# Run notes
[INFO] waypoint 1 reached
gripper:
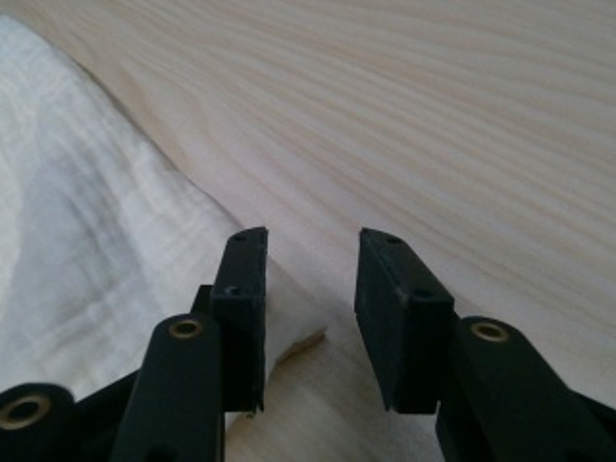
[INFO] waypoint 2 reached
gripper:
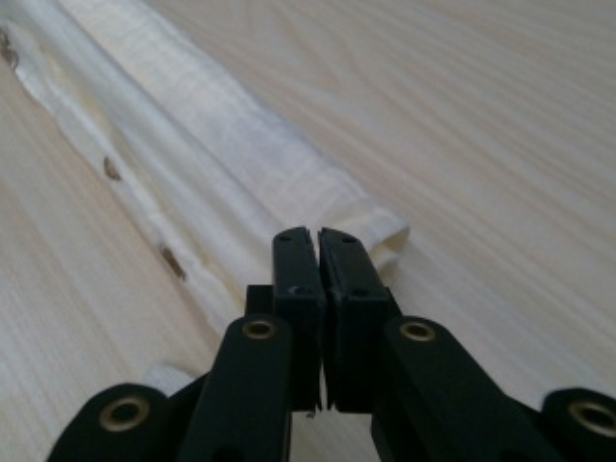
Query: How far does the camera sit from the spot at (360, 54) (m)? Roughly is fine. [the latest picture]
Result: Roughly 0.20 m.
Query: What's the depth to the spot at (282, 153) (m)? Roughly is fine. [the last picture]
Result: Roughly 0.14 m.
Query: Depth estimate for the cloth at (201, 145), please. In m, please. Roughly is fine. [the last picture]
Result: Roughly 0.14 m.
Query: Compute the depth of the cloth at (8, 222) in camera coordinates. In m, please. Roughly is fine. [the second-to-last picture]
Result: Roughly 0.14 m.
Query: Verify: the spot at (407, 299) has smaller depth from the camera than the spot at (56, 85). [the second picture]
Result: Yes.
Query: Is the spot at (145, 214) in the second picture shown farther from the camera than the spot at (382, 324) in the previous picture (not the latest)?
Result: Yes.
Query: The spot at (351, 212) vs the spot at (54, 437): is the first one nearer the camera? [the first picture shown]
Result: No.
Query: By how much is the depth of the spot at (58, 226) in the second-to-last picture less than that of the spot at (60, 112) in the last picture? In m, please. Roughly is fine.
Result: 0.03 m.
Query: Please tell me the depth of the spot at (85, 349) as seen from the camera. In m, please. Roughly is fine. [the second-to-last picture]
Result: Roughly 0.12 m.
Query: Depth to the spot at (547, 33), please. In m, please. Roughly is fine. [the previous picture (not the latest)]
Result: Roughly 0.18 m.
